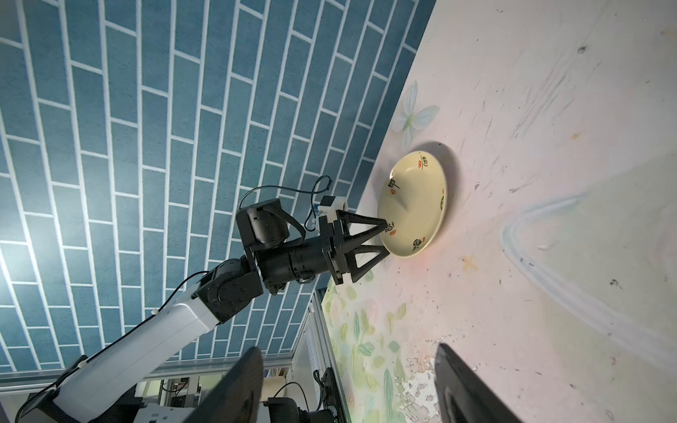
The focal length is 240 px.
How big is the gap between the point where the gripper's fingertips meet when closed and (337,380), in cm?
48.7

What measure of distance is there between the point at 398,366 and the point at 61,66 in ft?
2.071

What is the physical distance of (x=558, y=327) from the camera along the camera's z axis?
0.631 feet

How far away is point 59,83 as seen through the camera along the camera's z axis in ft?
1.146

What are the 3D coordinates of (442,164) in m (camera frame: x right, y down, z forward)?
(0.142, -0.068, 0.328)

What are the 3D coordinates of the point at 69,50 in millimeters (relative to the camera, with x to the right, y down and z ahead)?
(-381, -219, 334)

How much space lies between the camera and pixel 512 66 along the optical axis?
10.18 inches

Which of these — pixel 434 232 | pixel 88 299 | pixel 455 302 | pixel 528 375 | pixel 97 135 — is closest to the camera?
pixel 528 375

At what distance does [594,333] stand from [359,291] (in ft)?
1.111

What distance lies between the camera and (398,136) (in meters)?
0.432

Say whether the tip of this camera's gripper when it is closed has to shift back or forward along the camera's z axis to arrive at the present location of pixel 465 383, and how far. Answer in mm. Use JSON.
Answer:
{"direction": "back", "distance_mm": 24}

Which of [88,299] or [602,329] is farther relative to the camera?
[88,299]

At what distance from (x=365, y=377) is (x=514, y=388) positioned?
0.258 meters

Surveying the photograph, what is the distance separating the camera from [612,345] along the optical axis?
0.542 ft

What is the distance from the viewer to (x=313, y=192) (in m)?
0.545

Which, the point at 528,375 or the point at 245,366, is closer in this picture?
the point at 245,366

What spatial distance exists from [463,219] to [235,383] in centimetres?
28.3

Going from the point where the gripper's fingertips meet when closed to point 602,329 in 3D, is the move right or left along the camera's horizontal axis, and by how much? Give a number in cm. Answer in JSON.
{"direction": "right", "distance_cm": 18.9}

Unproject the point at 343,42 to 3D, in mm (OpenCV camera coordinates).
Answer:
(6, -288, 418)

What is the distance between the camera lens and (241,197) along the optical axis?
1.659 ft

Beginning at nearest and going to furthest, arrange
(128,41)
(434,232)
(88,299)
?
(434,232) < (128,41) < (88,299)

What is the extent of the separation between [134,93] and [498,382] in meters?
0.599

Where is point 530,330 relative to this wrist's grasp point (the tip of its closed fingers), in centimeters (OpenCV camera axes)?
(16.8, 4.3, 11.4)

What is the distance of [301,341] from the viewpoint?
71.7cm

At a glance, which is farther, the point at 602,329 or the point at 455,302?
the point at 455,302

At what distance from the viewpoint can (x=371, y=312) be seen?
42.6 centimetres

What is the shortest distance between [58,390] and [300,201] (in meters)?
0.425
